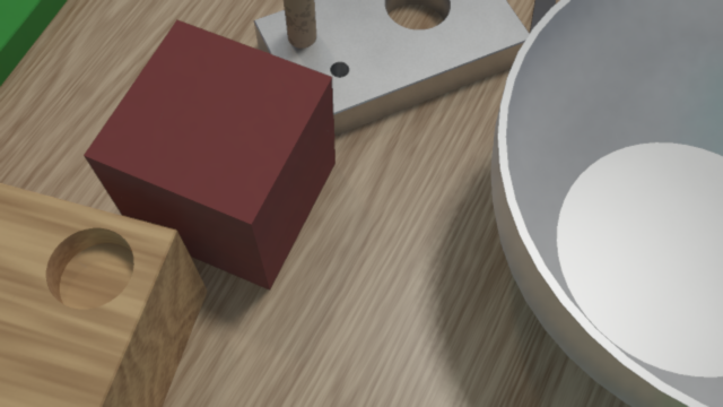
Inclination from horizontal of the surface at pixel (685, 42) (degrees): 67 deg
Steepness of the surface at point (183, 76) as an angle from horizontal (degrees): 0 deg
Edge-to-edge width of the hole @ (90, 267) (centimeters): 2.4 centimetres
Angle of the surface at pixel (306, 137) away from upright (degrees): 1 deg
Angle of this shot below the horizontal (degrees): 64 deg
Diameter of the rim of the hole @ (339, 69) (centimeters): 0.7 centimetres
